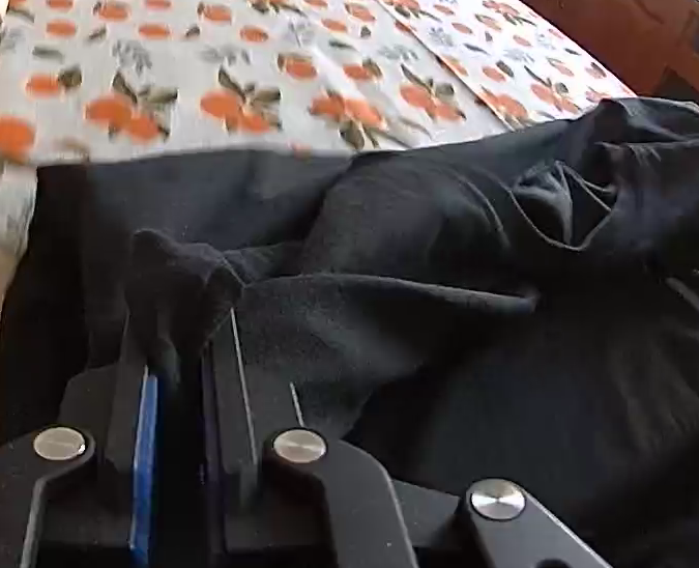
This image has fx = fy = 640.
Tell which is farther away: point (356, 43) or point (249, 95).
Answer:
Of point (356, 43) and point (249, 95), the more remote from the camera is point (356, 43).
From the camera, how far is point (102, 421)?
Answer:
As far as I can tell, point (102, 421) is 8.5 cm from the camera.
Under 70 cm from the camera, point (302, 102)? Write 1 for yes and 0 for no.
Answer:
1
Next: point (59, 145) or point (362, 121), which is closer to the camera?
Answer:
Between point (59, 145) and point (362, 121), the one more in the foreground is point (59, 145).
